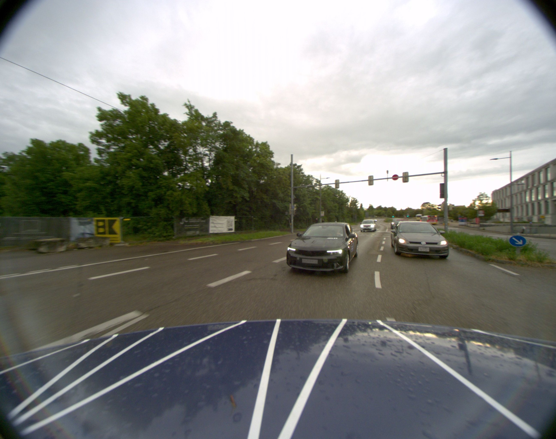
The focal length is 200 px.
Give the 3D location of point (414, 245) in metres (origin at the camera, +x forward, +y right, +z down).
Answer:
(7.96, 5.54, 0.97)

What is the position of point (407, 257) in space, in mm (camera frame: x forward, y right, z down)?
(7998, 5238, 1446)

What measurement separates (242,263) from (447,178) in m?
19.5

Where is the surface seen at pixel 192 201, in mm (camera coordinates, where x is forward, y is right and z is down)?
(15345, -6818, -1564)

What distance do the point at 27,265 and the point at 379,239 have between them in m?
21.1

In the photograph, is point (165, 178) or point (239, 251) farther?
point (165, 178)

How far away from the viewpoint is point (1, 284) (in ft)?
18.5

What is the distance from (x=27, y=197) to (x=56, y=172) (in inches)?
152

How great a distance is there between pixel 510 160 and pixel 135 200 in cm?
4116

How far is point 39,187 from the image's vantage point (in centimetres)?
2330

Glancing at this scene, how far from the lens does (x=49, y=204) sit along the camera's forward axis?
24240mm

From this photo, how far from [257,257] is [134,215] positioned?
47.9ft

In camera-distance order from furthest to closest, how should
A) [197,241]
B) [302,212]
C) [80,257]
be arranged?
1. [302,212]
2. [197,241]
3. [80,257]

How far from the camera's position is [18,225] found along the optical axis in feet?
39.6

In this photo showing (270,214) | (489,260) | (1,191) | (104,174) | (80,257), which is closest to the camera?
(489,260)

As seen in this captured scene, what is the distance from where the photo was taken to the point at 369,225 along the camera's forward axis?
2539cm

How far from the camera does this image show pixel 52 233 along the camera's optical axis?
42.4ft

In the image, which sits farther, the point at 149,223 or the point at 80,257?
the point at 149,223

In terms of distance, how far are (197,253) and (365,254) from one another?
872 centimetres

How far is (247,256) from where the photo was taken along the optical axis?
9.28 meters

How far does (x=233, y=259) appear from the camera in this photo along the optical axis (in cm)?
860

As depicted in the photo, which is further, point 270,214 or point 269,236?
point 270,214

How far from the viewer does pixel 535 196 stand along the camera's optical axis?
52.9m
